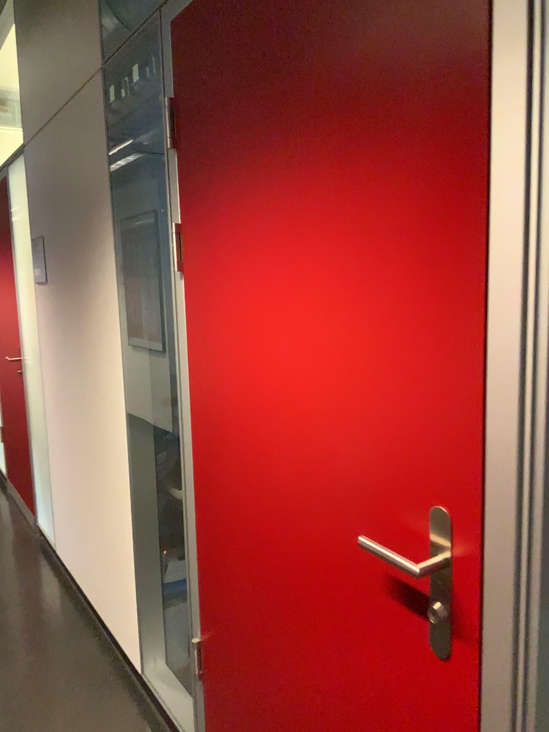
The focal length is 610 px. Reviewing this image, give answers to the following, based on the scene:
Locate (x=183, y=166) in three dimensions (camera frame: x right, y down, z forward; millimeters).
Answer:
(-220, -467, 1479)

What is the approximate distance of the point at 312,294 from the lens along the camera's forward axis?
3.60 ft

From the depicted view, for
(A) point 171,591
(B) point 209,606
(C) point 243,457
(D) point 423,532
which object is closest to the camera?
(D) point 423,532

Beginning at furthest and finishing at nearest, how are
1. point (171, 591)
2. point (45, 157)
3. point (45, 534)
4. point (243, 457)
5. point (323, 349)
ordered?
point (45, 534), point (45, 157), point (171, 591), point (243, 457), point (323, 349)

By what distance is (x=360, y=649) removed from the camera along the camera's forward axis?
1072 millimetres

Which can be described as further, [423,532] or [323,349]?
[323,349]

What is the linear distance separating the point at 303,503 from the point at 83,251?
1644mm

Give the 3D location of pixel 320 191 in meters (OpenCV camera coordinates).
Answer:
(0.08, -0.29, 1.05)

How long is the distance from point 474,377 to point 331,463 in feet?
1.22

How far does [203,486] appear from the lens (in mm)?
1588

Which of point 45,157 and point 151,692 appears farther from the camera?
point 45,157

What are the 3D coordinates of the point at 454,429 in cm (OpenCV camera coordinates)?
(25, 10, 85)

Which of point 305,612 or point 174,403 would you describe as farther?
point 174,403

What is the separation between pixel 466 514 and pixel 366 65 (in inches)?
26.7

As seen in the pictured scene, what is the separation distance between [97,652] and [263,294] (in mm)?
1888

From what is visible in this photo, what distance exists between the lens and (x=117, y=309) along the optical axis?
2.03m

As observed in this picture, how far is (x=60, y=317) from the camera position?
8.73 feet

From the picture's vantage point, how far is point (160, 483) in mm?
2094

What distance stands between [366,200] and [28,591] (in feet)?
8.91

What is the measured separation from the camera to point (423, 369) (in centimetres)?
89

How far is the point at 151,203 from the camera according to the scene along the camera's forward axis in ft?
6.57

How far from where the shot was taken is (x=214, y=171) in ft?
4.46

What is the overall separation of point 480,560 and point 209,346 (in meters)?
0.85
